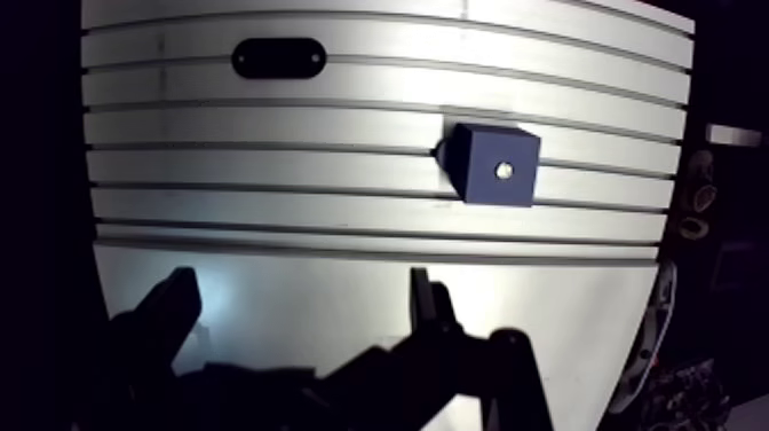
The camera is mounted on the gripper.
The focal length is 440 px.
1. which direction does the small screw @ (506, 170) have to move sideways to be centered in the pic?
Left
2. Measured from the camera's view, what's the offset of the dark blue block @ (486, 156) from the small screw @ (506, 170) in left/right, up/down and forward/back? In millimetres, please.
Left: 21 millimeters / up: 13 millimeters / back: 5 millimeters
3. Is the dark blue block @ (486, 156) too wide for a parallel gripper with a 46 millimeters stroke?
Yes
